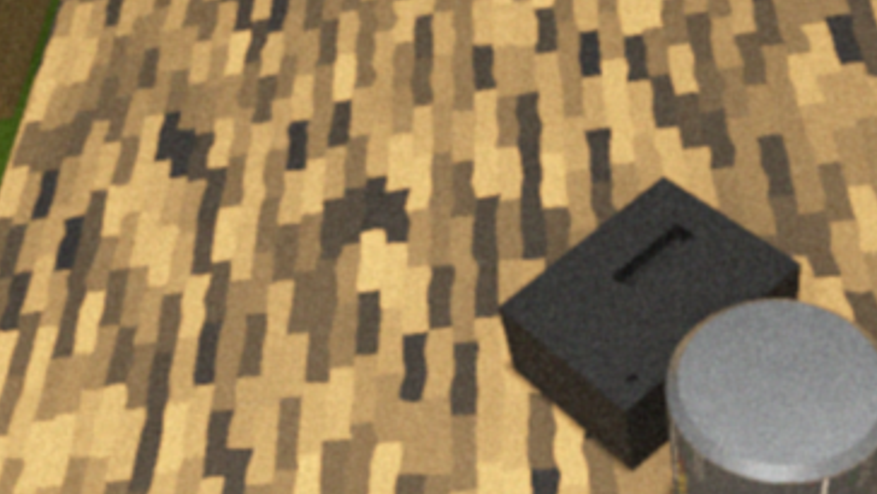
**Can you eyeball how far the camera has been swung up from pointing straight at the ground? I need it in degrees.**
41°

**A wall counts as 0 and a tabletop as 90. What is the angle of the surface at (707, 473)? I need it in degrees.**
0°

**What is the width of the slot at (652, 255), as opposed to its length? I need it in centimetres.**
1.0 centimeters

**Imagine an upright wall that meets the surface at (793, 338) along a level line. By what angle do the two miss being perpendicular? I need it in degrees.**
0°

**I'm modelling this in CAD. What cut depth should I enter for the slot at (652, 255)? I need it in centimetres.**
1.0 centimeters

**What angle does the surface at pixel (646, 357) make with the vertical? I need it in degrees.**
90°

